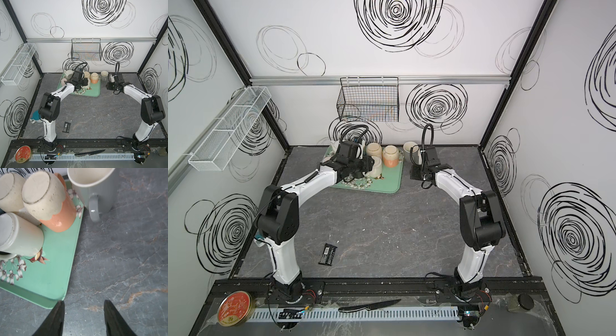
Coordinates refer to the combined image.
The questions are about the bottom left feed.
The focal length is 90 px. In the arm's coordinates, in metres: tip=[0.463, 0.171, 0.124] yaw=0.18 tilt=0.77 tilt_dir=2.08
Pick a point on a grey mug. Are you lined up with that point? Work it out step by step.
Grey mug: at (92, 187)
Going straight down, the gripper lands at: (100, 291)
Offset right in the image: about 0.008 m (measured parallel to the ground, though from here the point appears left of the landing spot)
Offset up in the image: about 0.142 m
Image right, in the arm's axes = (cos(yaw), sin(yaw)) = (cos(0.18), sin(0.18)) = (0.984, 0.179)
Image up, in the arm's axes = (-sin(yaw), cos(yaw)) = (-0.179, 0.984)
Move = offset right * image right + offset up * image up = 0.008 * (0.984, 0.179) + 0.142 * (-0.179, 0.984) = (-0.018, 0.141) m
Goal = tip + move = (0.463, 0.171) + (-0.018, 0.141) = (0.445, 0.312) m
Length of the move = sqrt((-0.018)^2 + 0.141^2) = 0.142 m
Lined up (within 0.02 m)? 0.142 >= 0.02, so no
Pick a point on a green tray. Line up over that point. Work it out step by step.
Green tray: at (47, 281)
Going straight down, the gripper lands at: (100, 291)
Offset right in the image: about -0.132 m
Offset up in the image: about 0.015 m
Image right, in the arm's axes = (cos(yaw), sin(yaw)) = (cos(0.18), sin(0.18)) = (0.984, 0.179)
Image up, in the arm's axes = (-sin(yaw), cos(yaw)) = (-0.179, 0.984)
Move = offset right * image right + offset up * image up = -0.132 * (0.984, 0.179) + 0.015 * (-0.179, 0.984) = (-0.133, -0.009) m
Goal = tip + move = (0.463, 0.171) + (-0.133, -0.009) = (0.330, 0.162) m
Length of the move = sqrt((-0.133)^2 + (-0.009)^2) = 0.133 m
Lined up before the move (within 0.02 m)? 0.133 >= 0.02, so no
